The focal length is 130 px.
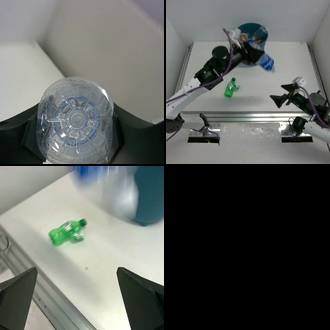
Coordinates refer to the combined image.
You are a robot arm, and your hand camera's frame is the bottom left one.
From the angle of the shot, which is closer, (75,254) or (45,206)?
(75,254)

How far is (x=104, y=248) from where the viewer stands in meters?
0.509

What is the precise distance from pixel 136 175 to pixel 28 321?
0.538 metres

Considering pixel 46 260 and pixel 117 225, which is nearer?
pixel 46 260

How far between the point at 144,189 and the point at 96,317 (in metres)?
0.413

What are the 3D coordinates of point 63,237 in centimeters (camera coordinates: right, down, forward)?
(-7.3, -4.1, 51.7)

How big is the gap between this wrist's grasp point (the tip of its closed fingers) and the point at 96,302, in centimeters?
29.4

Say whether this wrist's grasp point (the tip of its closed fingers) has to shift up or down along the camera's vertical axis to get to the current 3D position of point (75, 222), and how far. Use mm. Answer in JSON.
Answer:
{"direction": "up", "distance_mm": 124}

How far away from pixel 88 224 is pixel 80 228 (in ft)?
0.191

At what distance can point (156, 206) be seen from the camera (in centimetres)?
45.9

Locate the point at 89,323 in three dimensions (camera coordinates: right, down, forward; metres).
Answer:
(0.021, 0.210, 0.373)

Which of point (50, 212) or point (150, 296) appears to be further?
point (50, 212)

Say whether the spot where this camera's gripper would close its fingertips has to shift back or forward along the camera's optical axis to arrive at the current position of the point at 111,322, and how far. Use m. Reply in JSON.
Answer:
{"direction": "forward", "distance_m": 0.220}

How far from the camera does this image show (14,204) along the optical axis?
0.779 metres

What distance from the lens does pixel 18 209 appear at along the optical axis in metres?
0.707

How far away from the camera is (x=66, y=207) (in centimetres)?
67.4

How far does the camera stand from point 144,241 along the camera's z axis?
0.509 meters

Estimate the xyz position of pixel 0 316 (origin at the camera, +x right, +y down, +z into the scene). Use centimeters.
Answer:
(-5.0, 4.2, 7.9)

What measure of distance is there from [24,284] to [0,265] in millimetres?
470

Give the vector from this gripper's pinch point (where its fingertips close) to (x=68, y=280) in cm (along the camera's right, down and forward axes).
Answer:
(-4.0, 8.4, 30.3)

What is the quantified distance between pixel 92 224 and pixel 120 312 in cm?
35.7

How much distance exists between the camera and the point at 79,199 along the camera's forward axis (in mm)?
699

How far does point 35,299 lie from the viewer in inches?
16.80

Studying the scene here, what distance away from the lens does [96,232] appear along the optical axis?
1.835ft

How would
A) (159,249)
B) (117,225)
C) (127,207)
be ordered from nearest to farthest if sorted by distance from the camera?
(159,249)
(127,207)
(117,225)

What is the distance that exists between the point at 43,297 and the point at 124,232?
15.15 inches

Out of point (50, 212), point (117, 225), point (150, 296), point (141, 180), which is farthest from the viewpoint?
point (50, 212)
